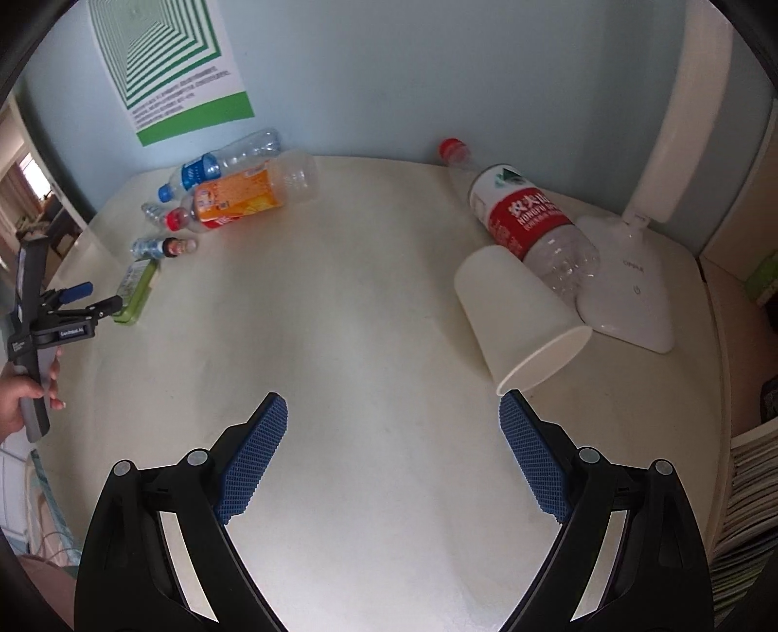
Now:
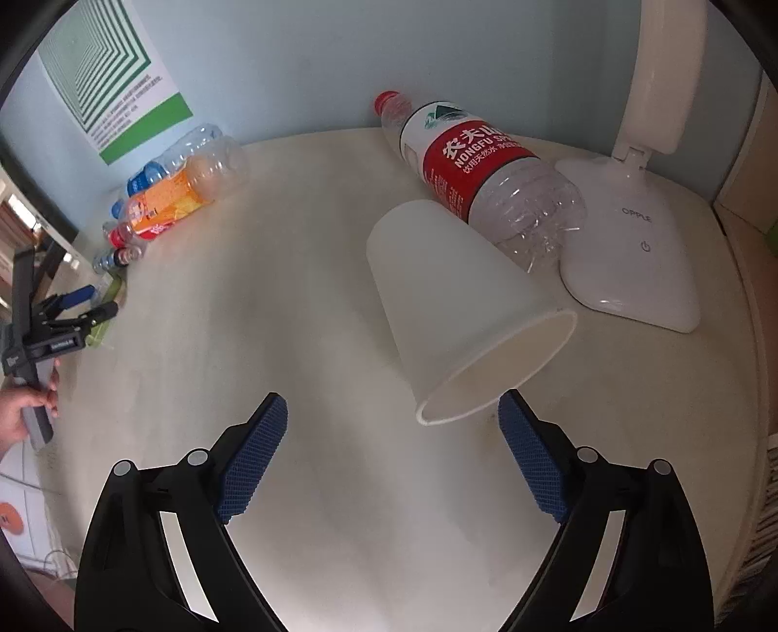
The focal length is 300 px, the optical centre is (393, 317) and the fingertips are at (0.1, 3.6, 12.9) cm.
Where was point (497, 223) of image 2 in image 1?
[542, 265]
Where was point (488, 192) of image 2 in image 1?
[540, 245]
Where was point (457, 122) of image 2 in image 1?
[520, 187]
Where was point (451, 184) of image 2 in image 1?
[513, 234]
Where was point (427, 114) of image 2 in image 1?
[495, 174]
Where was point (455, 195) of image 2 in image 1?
[515, 243]
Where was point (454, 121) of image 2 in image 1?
[518, 186]
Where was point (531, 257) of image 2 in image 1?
[561, 292]
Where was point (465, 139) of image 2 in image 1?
[526, 203]
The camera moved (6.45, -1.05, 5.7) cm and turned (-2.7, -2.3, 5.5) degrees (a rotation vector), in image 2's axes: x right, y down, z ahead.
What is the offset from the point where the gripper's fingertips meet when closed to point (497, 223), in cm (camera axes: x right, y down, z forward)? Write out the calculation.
Match in image 1: (542, 265)
Lens distortion: too large to triangulate
Depth: about 13.7 cm
Right of the camera: about 5.2 cm
Down from the camera: about -4.6 cm
From the fingertips = (right, down, depth) - fingertips = (5.2, -4.6, 13.7) - (0.1, 3.6, 12.9) = (5.1, -8.2, 0.8) cm
Between the fingers? no
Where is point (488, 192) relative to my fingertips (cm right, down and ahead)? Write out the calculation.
Match in image 1: (540, 245)
Lens distortion: too large to triangulate
Depth: about 13.5 cm
Right of the camera: about 4.7 cm
Down from the camera: about -6.3 cm
From the fingertips = (right, down, depth) - fingertips = (4.7, -6.3, 13.5) - (0.1, 3.6, 12.9) = (4.6, -9.9, 0.6) cm
Between the fingers? no
